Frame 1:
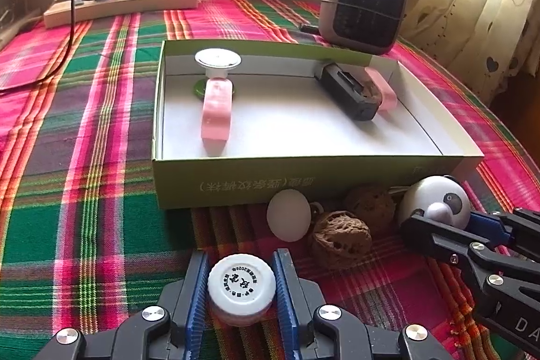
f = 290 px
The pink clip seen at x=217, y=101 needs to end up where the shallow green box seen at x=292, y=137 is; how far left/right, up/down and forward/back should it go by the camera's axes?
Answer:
Right: 5.1 centimetres; down: 1.9 centimetres; forward: 2.2 centimetres.
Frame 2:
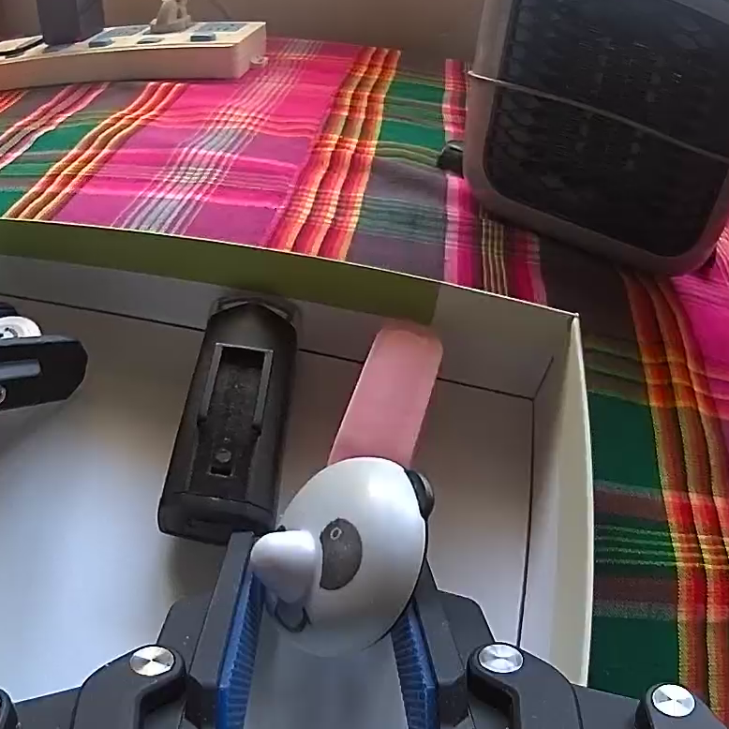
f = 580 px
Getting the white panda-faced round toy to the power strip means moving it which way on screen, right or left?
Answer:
Left.
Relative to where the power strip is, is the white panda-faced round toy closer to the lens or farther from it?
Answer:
Closer.
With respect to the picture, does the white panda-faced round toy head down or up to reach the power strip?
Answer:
Up.
